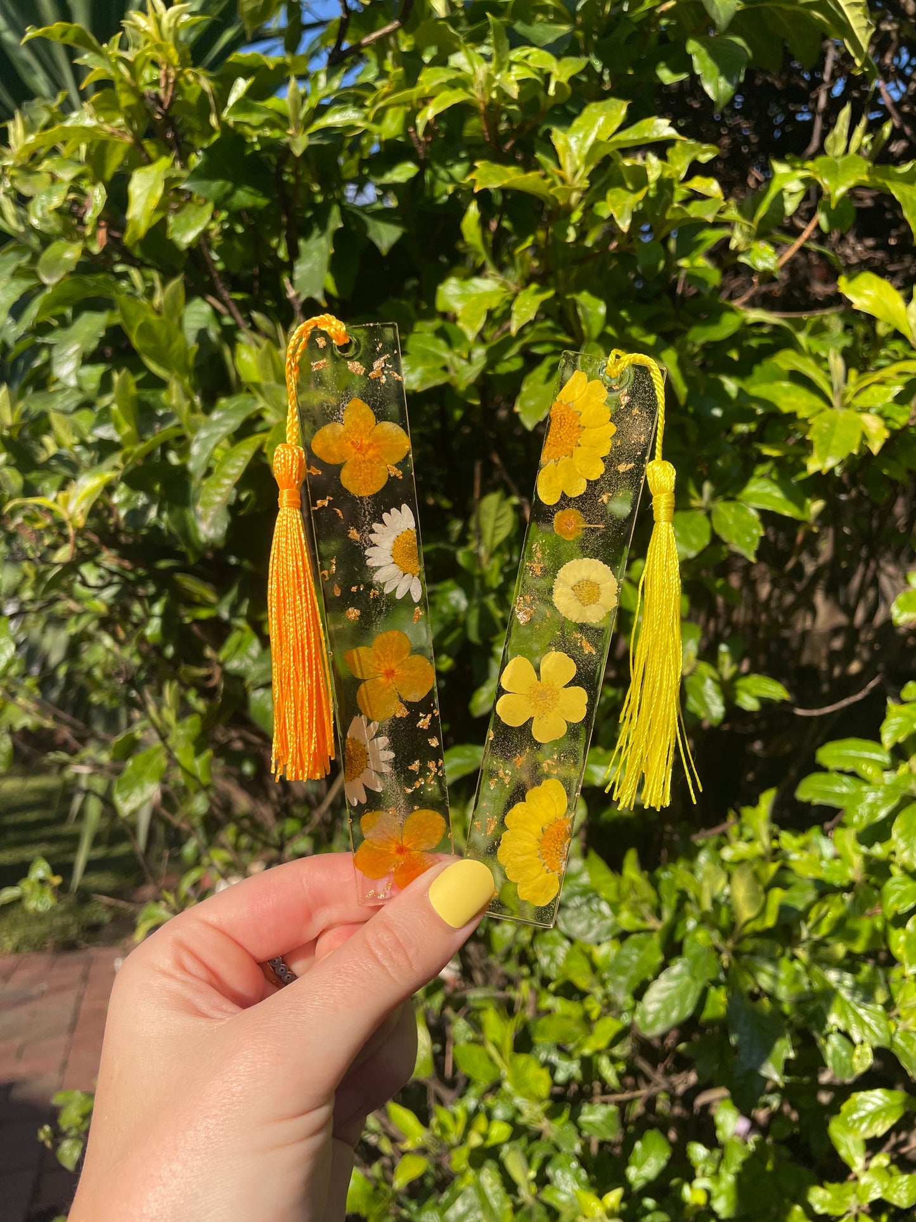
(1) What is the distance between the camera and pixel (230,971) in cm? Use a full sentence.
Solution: From the look of it, pixel (230,971) is 27.5 centimetres from the camera.
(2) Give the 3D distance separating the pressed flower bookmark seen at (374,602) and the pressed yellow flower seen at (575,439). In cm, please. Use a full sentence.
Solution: The pressed flower bookmark seen at (374,602) and the pressed yellow flower seen at (575,439) are 6.1 centimetres apart.
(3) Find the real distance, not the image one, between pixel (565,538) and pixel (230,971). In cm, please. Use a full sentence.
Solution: Between pixel (565,538) and pixel (230,971), the distance is 13.8 centimetres.
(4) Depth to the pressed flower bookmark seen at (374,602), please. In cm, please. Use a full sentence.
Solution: The camera sees the pressed flower bookmark seen at (374,602) at a depth of 26.0 centimetres.
